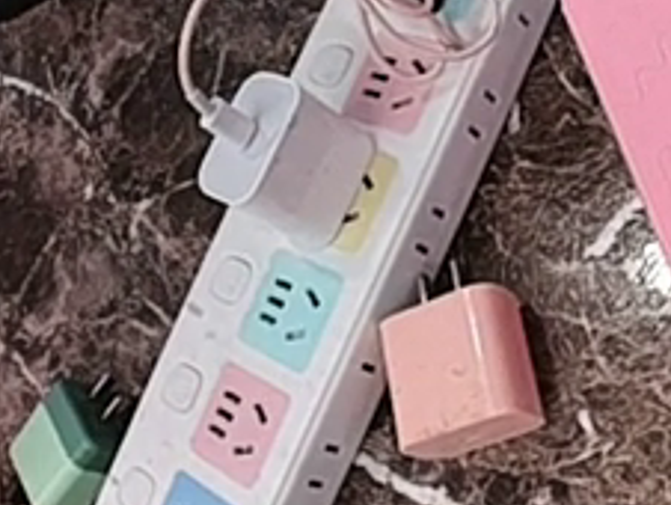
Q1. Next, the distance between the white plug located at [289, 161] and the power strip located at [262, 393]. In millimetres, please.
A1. 78 millimetres.

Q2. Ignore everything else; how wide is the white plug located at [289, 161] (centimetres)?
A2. 4 centimetres.

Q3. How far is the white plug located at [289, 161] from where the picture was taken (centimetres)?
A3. 30 centimetres.

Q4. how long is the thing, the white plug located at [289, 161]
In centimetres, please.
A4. 5 centimetres.

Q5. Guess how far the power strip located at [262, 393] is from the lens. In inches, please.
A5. 13 inches.

